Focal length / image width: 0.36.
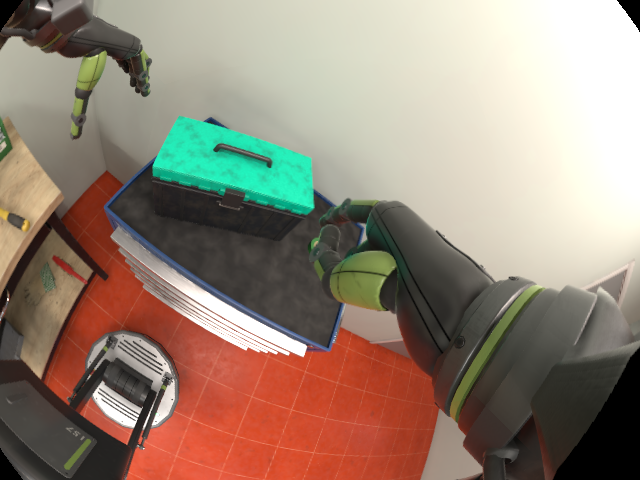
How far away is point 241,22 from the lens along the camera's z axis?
0.380m

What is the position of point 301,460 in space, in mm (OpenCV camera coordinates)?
(-131, 1556, 1089)

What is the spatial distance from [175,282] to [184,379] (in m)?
1.004

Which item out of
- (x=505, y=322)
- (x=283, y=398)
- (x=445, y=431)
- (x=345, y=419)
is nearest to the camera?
(x=505, y=322)

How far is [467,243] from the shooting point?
72.2 cm

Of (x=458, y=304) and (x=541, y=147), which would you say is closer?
(x=458, y=304)

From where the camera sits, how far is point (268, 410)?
46.36 inches

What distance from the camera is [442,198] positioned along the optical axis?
63.0 cm

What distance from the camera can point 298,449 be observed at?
1126mm

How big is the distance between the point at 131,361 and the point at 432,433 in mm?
2957

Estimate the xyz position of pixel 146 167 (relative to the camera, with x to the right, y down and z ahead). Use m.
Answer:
(-0.454, -0.190, 0.462)

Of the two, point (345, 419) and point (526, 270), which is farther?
point (345, 419)

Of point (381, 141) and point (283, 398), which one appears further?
point (283, 398)

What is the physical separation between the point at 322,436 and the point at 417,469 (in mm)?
1533

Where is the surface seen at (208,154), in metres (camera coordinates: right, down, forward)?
(-0.218, -0.167, 0.392)

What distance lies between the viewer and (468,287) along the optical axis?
2.60 inches

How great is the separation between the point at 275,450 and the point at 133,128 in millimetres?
2047

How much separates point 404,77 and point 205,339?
152.3cm

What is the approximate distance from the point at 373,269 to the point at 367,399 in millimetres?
2028

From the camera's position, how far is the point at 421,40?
331 mm

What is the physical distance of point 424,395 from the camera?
1.937 metres

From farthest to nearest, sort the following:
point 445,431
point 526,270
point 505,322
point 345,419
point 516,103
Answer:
point 445,431 > point 345,419 > point 526,270 > point 516,103 > point 505,322

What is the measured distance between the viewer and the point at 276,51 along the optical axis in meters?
0.439
